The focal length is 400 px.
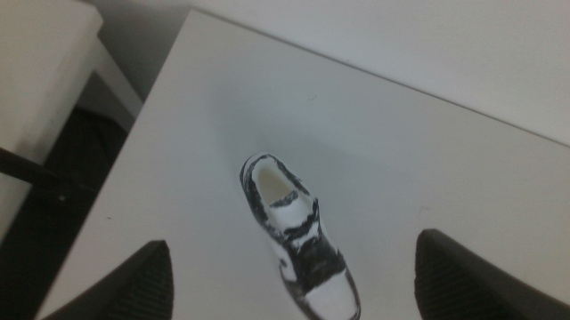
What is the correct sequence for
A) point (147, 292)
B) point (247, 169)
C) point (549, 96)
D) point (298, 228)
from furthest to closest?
point (549, 96) → point (247, 169) → point (298, 228) → point (147, 292)

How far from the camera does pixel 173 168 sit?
0.398m

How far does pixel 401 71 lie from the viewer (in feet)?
1.413

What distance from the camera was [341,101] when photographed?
436mm

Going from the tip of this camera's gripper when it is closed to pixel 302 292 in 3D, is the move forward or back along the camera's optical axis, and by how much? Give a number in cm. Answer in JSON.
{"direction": "forward", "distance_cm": 21.9}

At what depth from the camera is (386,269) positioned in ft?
1.269

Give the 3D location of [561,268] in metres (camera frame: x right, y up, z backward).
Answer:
(0.279, -0.109, -0.407)

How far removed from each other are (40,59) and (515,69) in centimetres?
46.8

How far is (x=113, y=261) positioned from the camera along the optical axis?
36.6 cm

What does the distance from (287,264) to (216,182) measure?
11.1 cm

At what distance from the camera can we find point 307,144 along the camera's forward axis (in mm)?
418

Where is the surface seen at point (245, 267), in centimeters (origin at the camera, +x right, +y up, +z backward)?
(-3.7, -10.0, -37.6)

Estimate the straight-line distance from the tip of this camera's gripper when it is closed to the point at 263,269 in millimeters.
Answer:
268

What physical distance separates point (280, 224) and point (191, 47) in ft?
0.764

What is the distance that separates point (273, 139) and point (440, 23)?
187 mm

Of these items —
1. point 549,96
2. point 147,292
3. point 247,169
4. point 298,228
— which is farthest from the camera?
point 549,96

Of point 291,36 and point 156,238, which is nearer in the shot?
point 156,238

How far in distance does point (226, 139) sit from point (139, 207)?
0.107m

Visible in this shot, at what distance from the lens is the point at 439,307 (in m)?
0.104

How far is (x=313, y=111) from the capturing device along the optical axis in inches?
16.92

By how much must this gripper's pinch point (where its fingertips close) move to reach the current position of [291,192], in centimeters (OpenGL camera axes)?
(0.2, 0.5, -20.5)

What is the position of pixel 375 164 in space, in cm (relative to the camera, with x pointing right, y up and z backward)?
(9.4, -0.5, -41.8)

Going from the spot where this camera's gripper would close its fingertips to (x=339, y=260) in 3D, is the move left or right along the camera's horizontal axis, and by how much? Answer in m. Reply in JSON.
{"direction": "right", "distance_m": 0.042}

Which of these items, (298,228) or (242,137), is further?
(242,137)

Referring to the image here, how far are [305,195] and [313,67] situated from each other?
0.580 feet

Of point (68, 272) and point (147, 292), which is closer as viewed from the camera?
point (147, 292)

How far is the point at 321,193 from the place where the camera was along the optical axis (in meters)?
0.404
